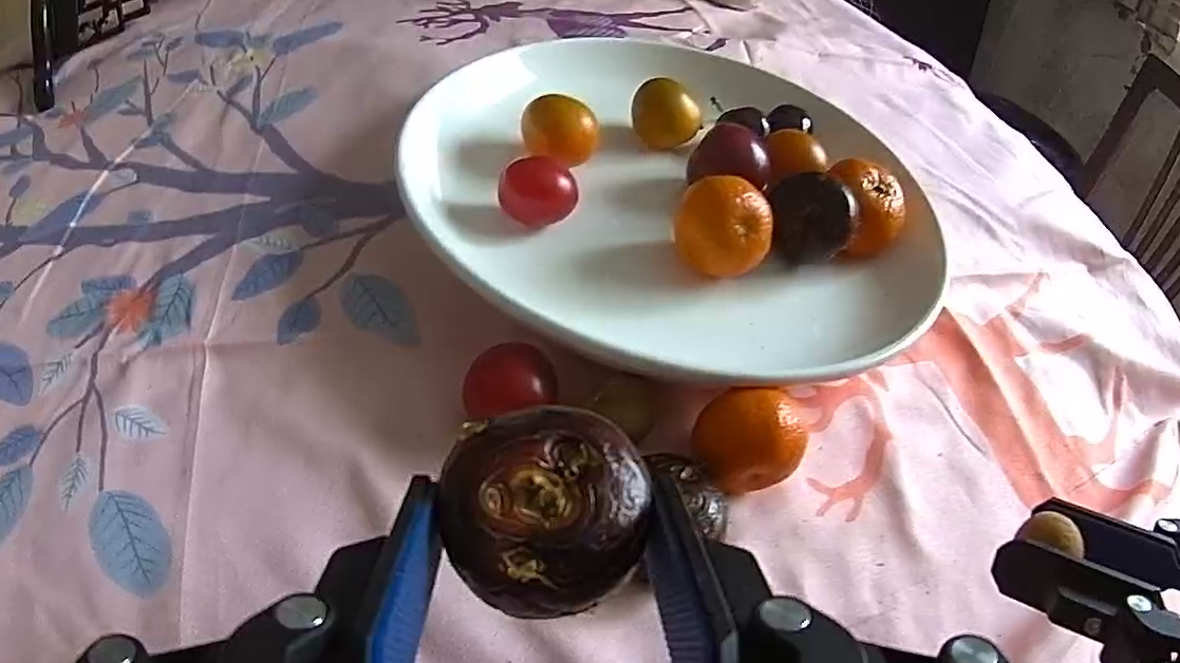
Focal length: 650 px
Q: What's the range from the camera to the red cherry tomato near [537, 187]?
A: 260 mm.
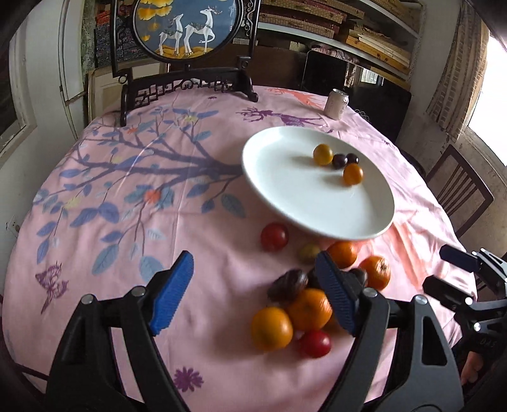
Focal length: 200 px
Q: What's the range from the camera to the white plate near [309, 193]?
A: 274 mm.
